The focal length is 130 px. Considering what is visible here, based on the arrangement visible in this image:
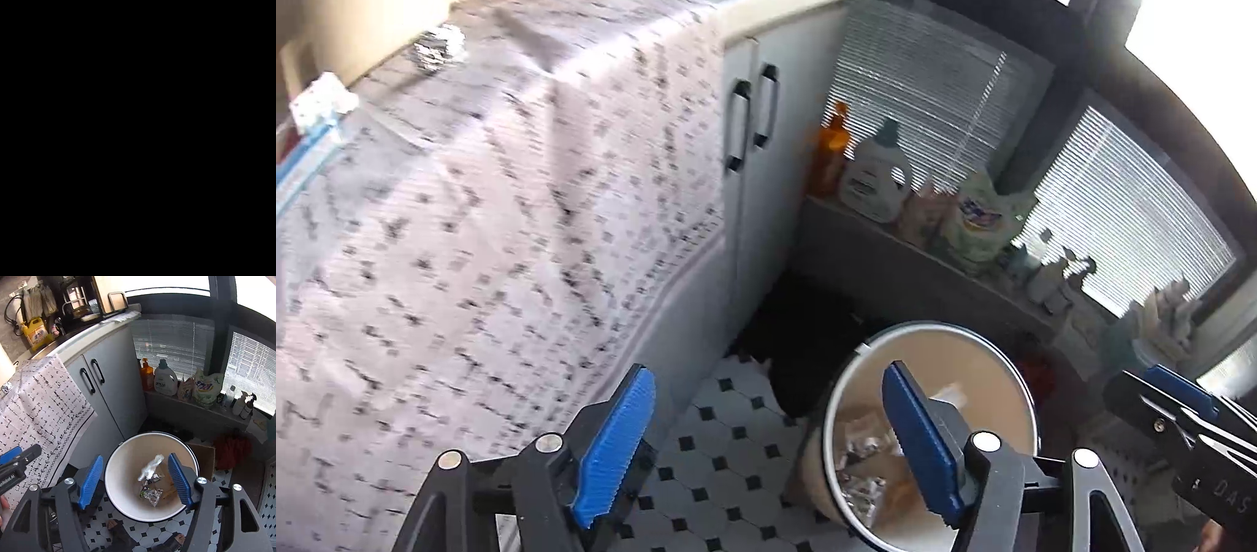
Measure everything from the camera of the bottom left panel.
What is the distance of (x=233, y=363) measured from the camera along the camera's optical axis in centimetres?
55.3

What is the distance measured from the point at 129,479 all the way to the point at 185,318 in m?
0.804

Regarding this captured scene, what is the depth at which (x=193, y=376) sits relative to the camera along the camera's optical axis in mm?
773

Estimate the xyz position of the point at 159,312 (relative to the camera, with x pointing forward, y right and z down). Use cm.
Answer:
(55.8, 12.0, -56.6)

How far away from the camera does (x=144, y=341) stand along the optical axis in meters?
0.762

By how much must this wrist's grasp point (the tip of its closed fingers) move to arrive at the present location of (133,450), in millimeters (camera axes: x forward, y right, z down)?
(265, -12, 68)

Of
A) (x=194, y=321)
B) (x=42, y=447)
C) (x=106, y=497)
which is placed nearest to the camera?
(x=42, y=447)

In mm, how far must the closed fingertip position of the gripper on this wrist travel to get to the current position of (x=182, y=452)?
247

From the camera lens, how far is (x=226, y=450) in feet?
2.455

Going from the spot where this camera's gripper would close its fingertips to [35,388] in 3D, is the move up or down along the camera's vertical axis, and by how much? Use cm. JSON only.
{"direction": "up", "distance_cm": 11.9}

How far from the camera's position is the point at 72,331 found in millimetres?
586

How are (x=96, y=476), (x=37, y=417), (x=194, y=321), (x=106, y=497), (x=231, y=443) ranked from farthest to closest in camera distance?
1. (x=106, y=497)
2. (x=231, y=443)
3. (x=194, y=321)
4. (x=37, y=417)
5. (x=96, y=476)

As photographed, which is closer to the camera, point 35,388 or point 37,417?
point 35,388

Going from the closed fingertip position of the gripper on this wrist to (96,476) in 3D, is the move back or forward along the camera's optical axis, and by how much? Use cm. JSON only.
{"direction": "back", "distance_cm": 3.4}

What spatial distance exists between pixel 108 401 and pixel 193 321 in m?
0.621

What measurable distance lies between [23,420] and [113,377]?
0.438m

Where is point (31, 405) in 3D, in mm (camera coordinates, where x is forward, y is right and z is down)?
(272, -295, -27)

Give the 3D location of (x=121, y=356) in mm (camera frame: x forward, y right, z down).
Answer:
(595, -80, -284)

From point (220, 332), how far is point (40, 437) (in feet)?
2.937

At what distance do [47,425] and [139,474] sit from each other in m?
0.383

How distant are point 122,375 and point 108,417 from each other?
226 millimetres

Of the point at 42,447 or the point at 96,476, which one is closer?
the point at 96,476

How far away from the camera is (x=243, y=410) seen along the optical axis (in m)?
0.628

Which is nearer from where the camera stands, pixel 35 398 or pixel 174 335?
pixel 35 398

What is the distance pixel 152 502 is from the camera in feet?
1.375

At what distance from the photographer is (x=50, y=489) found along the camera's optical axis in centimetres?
6.1

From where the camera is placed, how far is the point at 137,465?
1.504 feet
